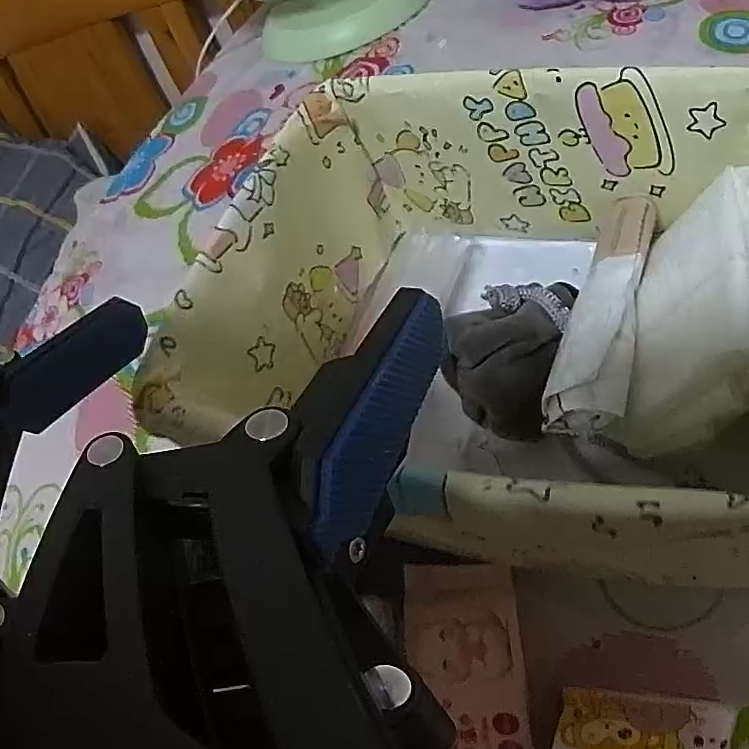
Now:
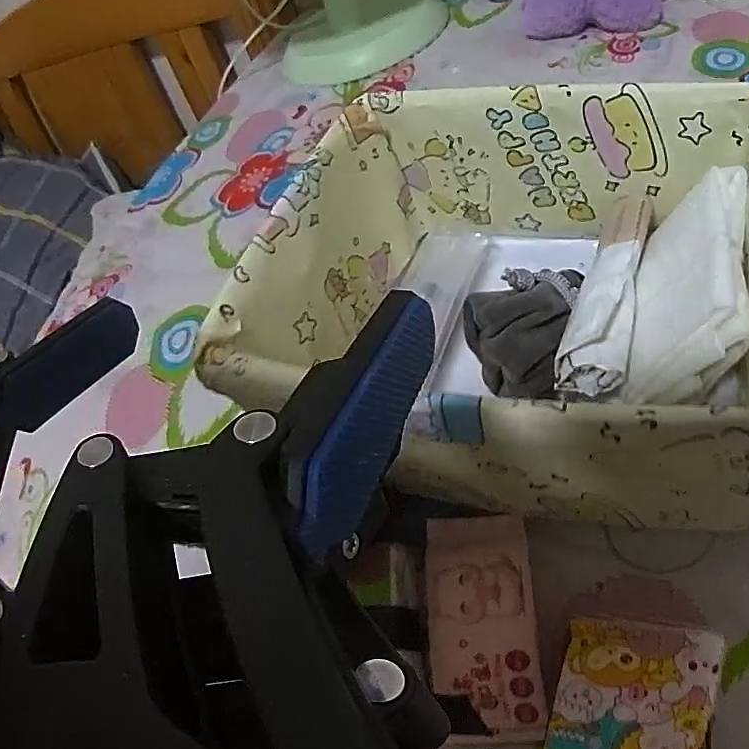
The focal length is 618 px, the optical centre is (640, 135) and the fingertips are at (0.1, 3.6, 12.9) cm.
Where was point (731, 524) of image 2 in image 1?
[743, 582]
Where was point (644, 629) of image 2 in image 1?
[645, 702]
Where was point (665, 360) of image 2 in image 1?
[671, 404]
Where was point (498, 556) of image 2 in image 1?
[483, 611]
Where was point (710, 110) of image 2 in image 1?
[724, 100]
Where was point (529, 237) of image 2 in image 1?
[517, 238]
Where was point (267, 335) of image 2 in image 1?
[214, 370]
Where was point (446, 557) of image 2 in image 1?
[426, 610]
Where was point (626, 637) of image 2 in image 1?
[625, 710]
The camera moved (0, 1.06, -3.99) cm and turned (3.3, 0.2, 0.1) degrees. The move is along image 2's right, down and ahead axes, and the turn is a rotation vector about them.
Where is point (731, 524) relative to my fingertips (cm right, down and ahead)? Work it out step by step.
Match in image 1: (743, 582)
Lens distortion: too large to triangulate
Estimated depth ≈ 18.5 cm
Right of the camera ≈ 3.2 cm
Down from the camera ≈ 13.7 cm
From the fingertips = (right, down, depth) - fingertips = (3.2, 13.7, 18.5) - (0.1, 3.6, 12.9) = (3.1, 10.1, 5.6) cm
Is that point where the fingertips would close? no
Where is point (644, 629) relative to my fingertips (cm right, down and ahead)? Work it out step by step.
Match in image 1: (645, 702)
Lens distortion: too large to triangulate
Estimated depth ≈ 15.1 cm
Right of the camera ≈ 0.1 cm
Down from the camera ≈ 15.8 cm
From the fingertips = (right, down, depth) - fingertips = (0.1, 15.8, 15.1) - (0.1, 3.6, 12.9) = (0.0, 12.2, 2.2) cm
Is that point where the fingertips would close? no
